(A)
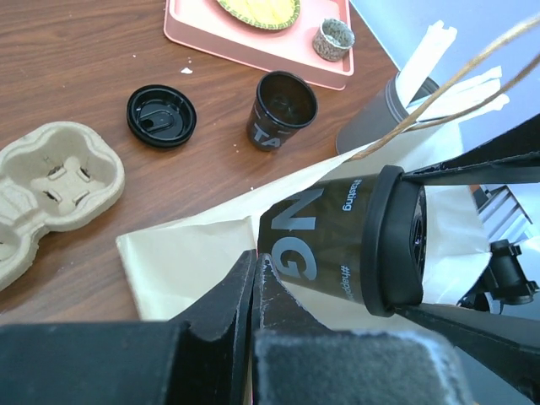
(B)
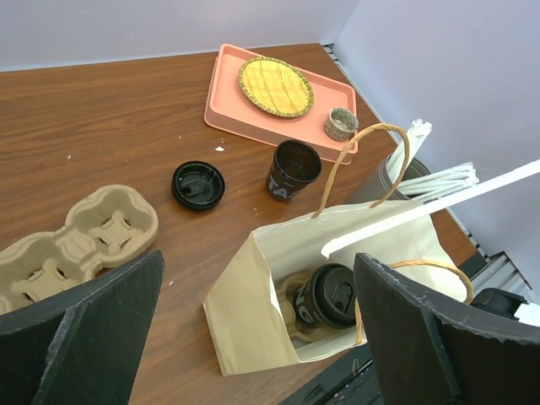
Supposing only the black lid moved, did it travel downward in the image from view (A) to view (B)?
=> yes
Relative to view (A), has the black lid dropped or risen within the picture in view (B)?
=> dropped
